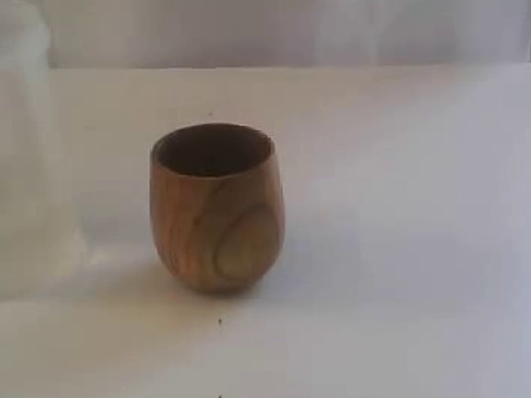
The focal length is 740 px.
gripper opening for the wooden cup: 3.1 inches
